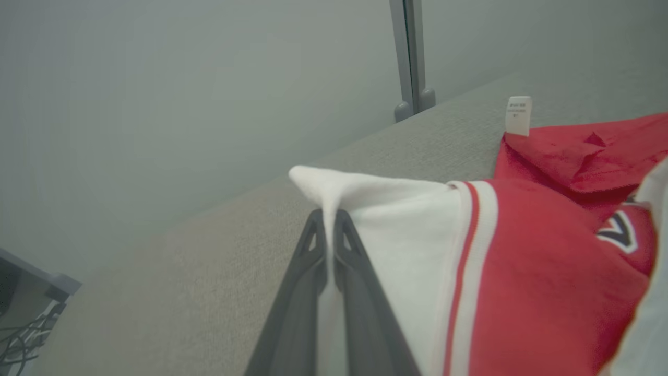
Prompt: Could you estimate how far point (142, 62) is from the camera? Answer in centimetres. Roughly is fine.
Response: 42 centimetres

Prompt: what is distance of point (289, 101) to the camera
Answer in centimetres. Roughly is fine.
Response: 53 centimetres

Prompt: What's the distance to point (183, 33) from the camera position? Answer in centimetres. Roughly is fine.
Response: 41 centimetres

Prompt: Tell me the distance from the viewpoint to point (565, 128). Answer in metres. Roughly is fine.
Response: 0.21 metres

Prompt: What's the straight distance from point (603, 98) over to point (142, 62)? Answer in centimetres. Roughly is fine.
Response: 63 centimetres

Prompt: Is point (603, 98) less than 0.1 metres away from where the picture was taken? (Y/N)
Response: N

